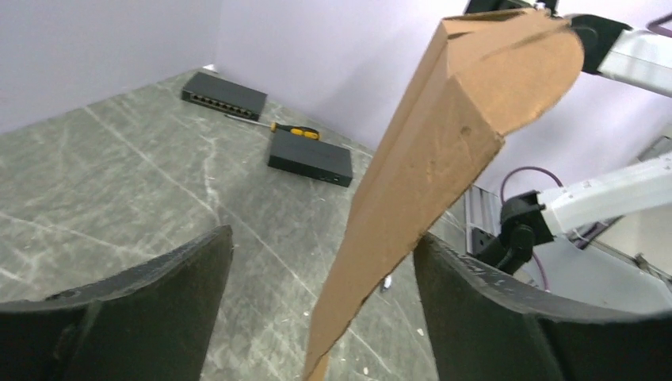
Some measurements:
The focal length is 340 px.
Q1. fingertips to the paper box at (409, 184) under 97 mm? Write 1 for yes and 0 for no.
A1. 1

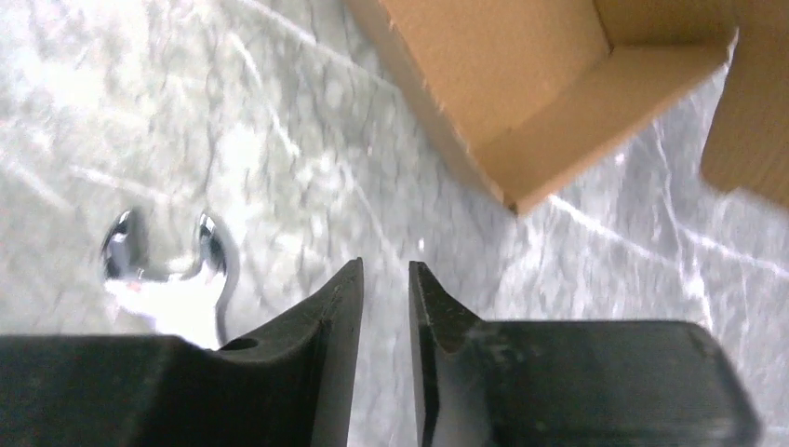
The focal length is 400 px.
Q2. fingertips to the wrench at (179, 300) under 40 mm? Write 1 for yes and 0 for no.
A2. 0

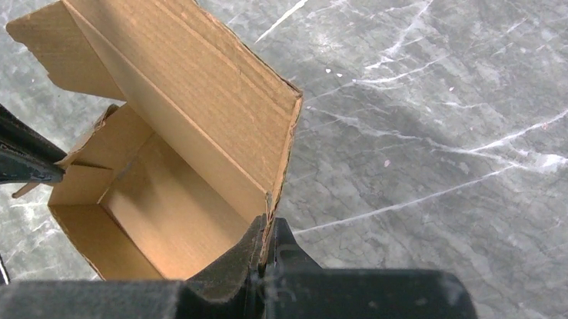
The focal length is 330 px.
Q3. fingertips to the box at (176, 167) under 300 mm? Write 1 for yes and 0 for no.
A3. 1

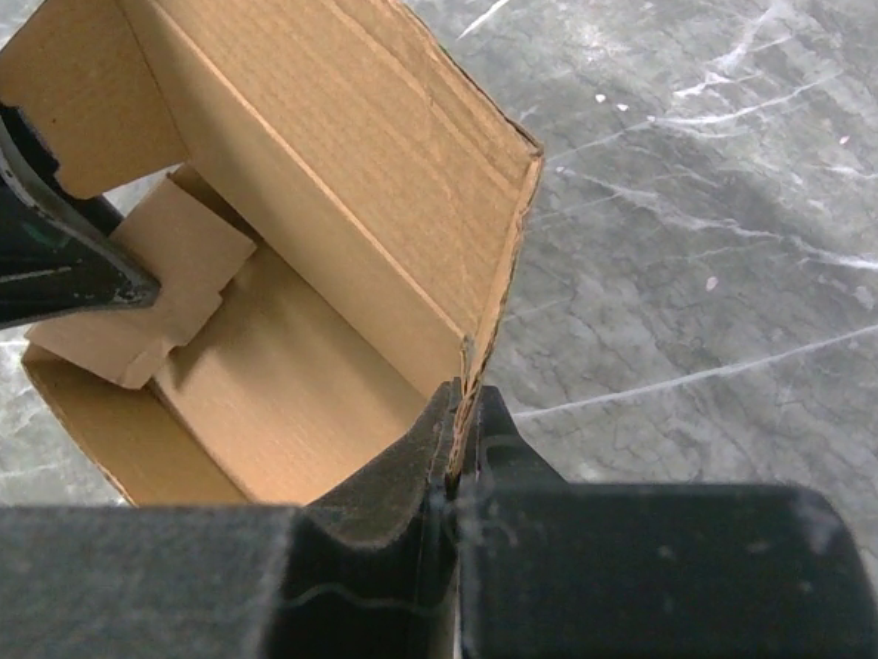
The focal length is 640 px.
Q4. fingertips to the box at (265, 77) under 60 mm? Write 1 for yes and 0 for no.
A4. 0

